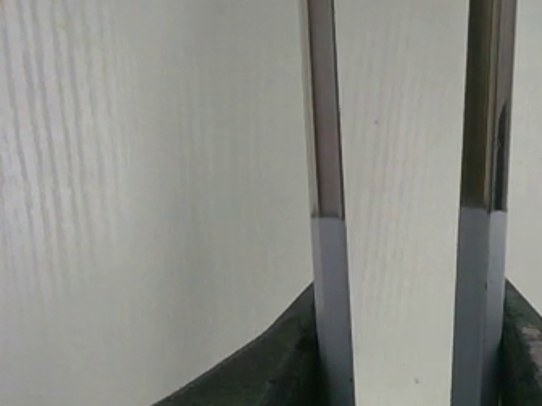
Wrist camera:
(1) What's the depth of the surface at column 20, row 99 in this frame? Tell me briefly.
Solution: The camera is 0.259 m from the surface at column 20, row 99.
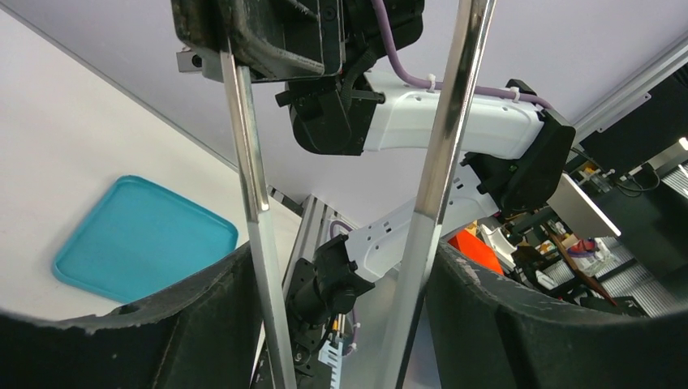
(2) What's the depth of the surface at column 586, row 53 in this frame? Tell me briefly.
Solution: The camera is 0.618 m from the surface at column 586, row 53.
